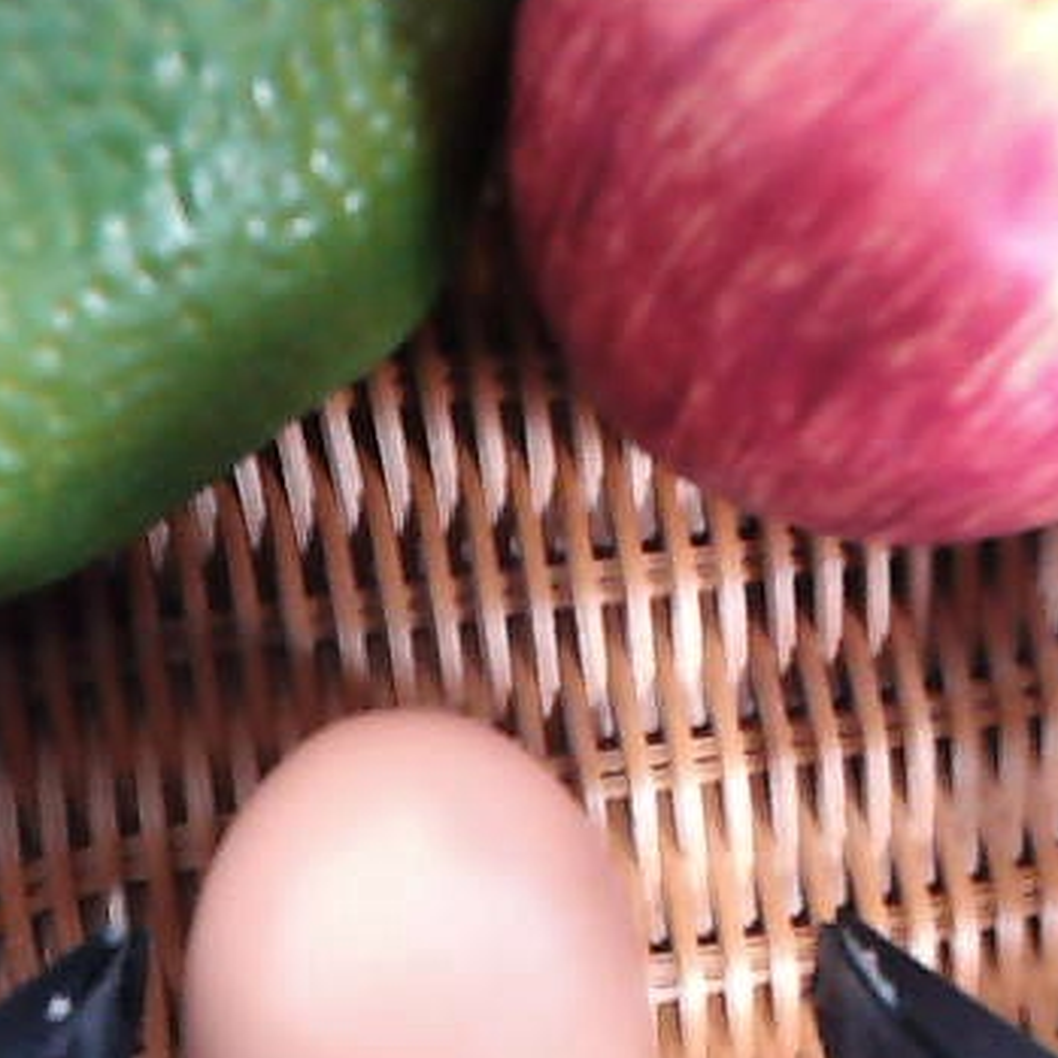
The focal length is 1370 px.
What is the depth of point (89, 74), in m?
0.093
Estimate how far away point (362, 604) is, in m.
0.149
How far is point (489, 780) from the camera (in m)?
0.120
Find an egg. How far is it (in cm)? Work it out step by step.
Pixel: (425, 1056)
Endpoints: (186, 1036), (650, 1036)
Apparent span = 650 - 186 = 464 px
Physical span ≈ 4.1 cm
Distance from the camera = focal length * physical span / apparent span = 1370 * 4.1 / 464 = 12.1 cm
